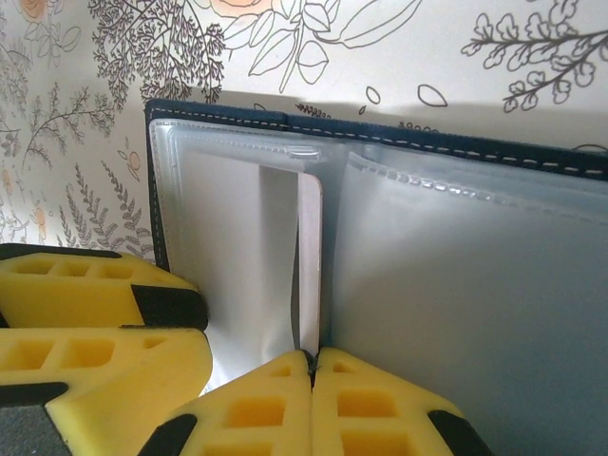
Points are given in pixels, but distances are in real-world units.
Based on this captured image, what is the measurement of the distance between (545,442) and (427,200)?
4.8cm

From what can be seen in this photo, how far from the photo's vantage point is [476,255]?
67 mm

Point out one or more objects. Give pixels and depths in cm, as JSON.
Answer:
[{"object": "thin pale sheet", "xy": [311, 257], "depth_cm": 8.4}]

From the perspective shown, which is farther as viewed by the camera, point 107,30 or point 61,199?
point 61,199

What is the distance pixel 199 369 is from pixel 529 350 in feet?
0.260

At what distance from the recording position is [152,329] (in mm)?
98

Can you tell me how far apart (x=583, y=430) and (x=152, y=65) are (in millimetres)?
152

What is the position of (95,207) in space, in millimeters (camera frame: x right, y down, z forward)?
(-102, -10, 177)

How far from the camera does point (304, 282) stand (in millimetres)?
87

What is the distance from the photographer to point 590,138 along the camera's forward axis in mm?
61

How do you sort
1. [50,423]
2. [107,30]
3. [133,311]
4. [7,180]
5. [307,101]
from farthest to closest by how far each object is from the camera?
1. [7,180]
2. [107,30]
3. [133,311]
4. [307,101]
5. [50,423]

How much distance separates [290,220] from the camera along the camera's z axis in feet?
0.290

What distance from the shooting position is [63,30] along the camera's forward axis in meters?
0.165

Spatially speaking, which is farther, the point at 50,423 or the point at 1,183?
the point at 1,183

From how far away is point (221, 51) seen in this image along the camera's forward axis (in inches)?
4.25

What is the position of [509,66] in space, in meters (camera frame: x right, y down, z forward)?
(0.036, -0.029, 0.066)

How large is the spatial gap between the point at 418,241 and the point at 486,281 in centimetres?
1.4

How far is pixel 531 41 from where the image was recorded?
0.207 feet
